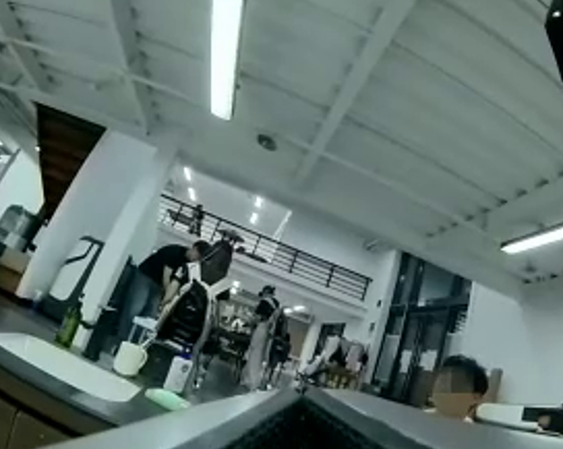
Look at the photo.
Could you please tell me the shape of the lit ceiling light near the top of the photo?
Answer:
It is a long, narrow rectangle.
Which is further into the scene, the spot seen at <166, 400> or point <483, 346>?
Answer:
point <483, 346>
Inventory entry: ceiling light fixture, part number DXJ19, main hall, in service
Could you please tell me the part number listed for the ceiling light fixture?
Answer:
DXJ19
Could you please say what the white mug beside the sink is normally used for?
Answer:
It is normally used for holding drinks.
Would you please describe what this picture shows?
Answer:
It is a tilted view of a large indoor space with a sink and counter in front, several people further back, and an upper level with a railing.
